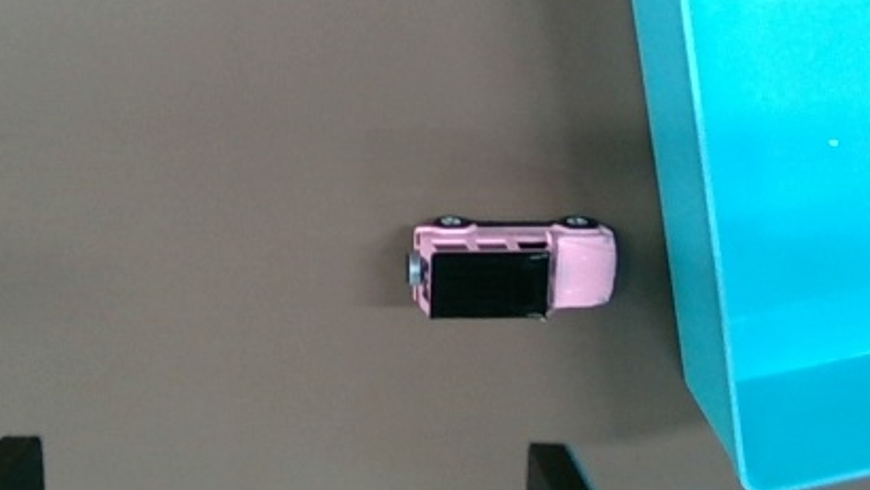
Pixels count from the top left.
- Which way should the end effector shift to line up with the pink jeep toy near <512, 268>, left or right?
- Right, judging by the image.
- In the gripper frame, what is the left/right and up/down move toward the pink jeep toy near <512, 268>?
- It's 4.3 inches to the right and 1.6 inches down.
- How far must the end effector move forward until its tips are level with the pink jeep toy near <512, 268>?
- 12.3 inches ahead.
